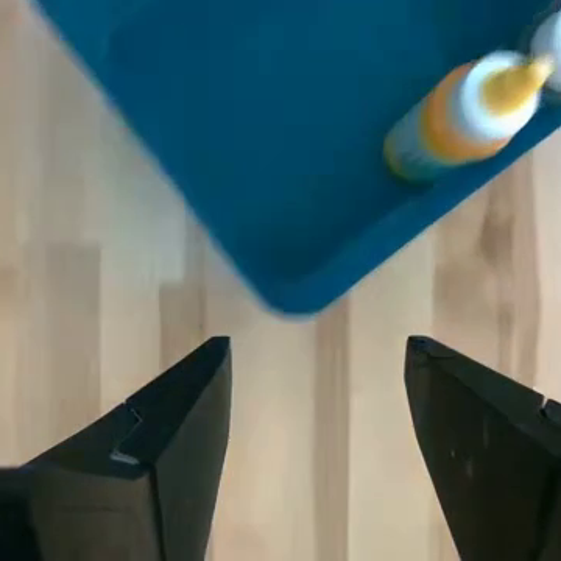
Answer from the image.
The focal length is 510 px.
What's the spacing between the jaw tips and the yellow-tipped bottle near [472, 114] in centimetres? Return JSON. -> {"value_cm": 11.2}
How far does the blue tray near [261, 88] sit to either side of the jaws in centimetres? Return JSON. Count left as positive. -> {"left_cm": 2.1}
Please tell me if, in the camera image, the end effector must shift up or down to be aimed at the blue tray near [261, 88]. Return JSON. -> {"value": "up"}
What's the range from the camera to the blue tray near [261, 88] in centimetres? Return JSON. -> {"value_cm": 26.4}
